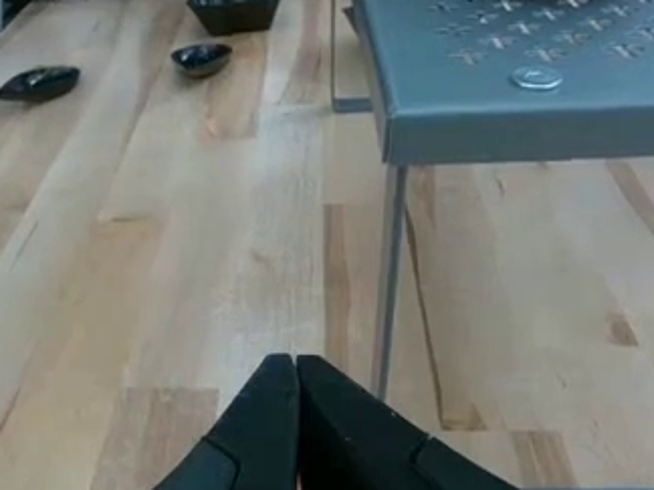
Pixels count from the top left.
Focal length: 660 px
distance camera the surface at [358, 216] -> Somewhere near 0.368m.
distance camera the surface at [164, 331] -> Somewhere near 0.297m.
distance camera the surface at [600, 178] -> Somewhere near 0.395m.
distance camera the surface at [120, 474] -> Somewhere near 0.236m.
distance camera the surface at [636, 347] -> Somewhere near 0.291m.
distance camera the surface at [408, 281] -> Somewhere near 0.325m.
